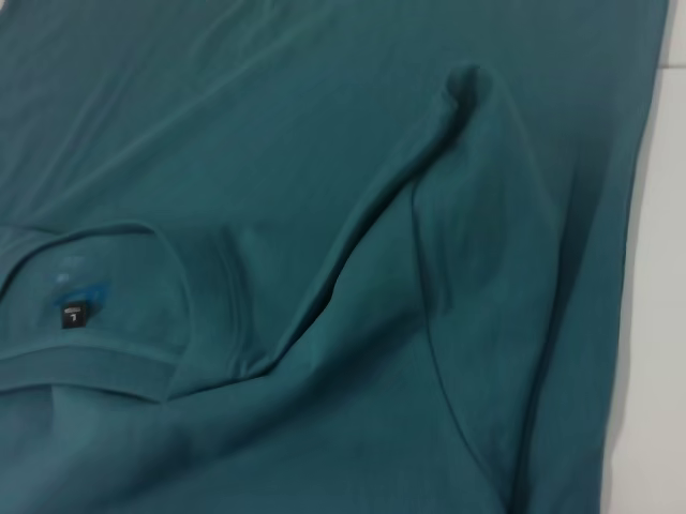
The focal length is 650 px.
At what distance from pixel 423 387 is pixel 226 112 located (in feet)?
0.768

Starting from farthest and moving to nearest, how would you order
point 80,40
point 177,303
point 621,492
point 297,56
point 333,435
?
point 80,40 → point 297,56 → point 177,303 → point 333,435 → point 621,492

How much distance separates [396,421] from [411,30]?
0.255 meters

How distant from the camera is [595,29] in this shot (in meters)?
0.369

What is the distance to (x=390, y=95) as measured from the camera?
387 mm

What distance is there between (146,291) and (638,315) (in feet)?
0.809

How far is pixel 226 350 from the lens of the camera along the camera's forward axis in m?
0.320

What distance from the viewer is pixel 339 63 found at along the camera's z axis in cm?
41.7

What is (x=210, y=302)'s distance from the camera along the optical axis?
1.115 ft

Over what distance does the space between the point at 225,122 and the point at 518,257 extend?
0.213m

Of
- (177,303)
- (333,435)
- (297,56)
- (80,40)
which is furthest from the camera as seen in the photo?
(80,40)

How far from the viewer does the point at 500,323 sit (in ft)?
0.937

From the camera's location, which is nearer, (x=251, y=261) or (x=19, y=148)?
(x=251, y=261)

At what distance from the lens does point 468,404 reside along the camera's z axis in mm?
269

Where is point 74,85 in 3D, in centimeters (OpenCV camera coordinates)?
(-20.5, -13.0, 48.9)

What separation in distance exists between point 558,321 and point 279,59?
0.862 ft

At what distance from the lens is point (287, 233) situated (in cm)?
35.1

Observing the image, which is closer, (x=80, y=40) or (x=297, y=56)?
(x=297, y=56)

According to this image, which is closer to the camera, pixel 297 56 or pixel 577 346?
pixel 577 346

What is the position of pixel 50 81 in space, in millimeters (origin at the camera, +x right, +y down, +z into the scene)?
(-228, -135, 500)

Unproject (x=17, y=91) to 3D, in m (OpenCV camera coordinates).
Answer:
(-0.257, -0.129, 0.507)

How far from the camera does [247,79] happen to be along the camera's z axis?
435 mm

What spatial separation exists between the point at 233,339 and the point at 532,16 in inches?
10.14
